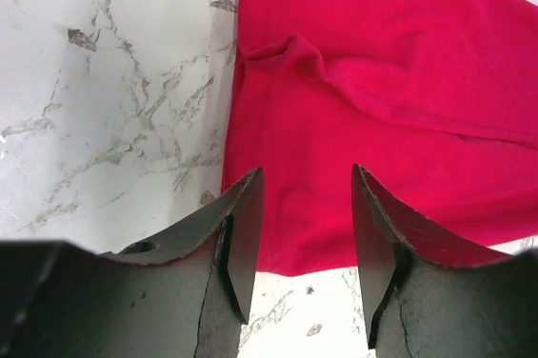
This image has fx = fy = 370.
jaw tip to the red cloth at pixel column 400, row 72 distance ... 12.0 cm
